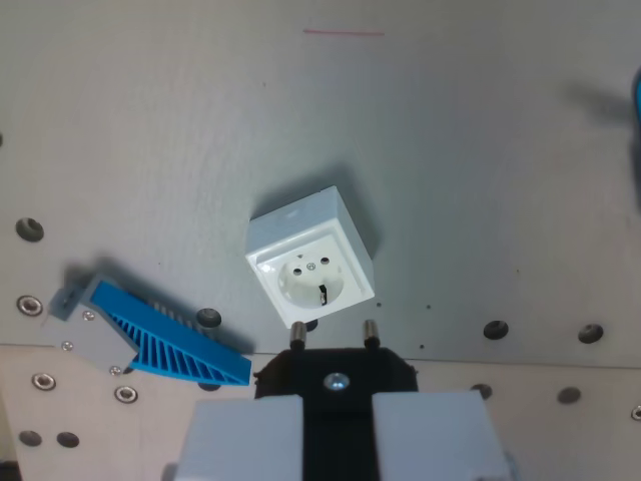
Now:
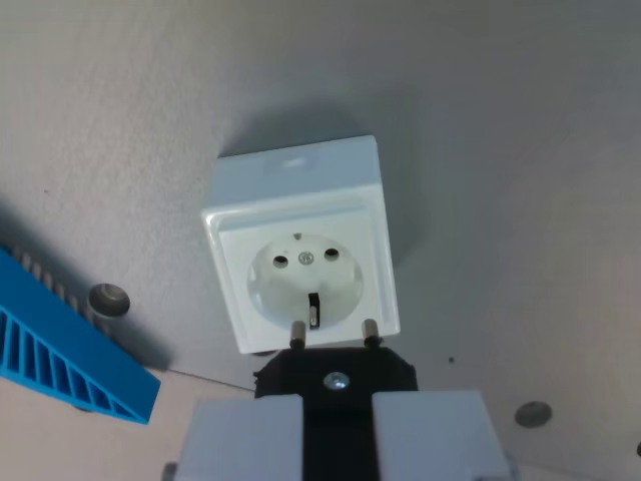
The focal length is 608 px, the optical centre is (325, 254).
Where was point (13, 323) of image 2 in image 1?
[159, 341]
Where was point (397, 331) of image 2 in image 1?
[373, 296]
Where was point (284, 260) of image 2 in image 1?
[299, 270]
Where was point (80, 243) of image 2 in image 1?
[184, 288]
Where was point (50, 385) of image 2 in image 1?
[187, 374]
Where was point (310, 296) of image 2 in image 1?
[320, 287]
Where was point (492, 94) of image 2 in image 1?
[395, 146]
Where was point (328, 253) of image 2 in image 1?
[322, 260]
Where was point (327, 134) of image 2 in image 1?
[307, 192]
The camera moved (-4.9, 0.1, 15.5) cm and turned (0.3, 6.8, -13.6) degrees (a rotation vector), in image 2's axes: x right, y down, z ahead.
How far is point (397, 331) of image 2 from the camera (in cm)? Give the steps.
Same point in image 1: (373, 296)
Lens distortion: small
With the camera's turn undone = (373, 296) rotated by (-0.3, -6.8, 13.6) degrees = (290, 301)
Shift in x = 290 - 397 = -107 px
Pixels from centre = 290 - 325 = -35 px
Depth = (focal length * move right - pixels from centre * move ahead) / shift = (608 * (-4.9) - (-35) * 15.5) / (-107) = (-2979.2 - (-542.5)) / (-107) = -2436.7 / (-107) = 22.8 cm
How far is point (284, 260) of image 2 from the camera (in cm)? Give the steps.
Same point in image 1: (299, 270)
Lens distortion: small
With the camera's turn undone = (299, 270) rotated by (-0.3, -6.8, 13.6) degrees = (223, 258)
Shift in x = 223 - 284 = -61 px
Pixels from centre = 223 - 325 = -102 px
Depth = (focal length * move right - pixels from centre * move ahead) / shift = (608 * (-4.9) - (-102) * 15.5) / (-61) = (-2979.2 - (-1581)) / (-61) = -1398.2 / (-61) = 22.9 cm
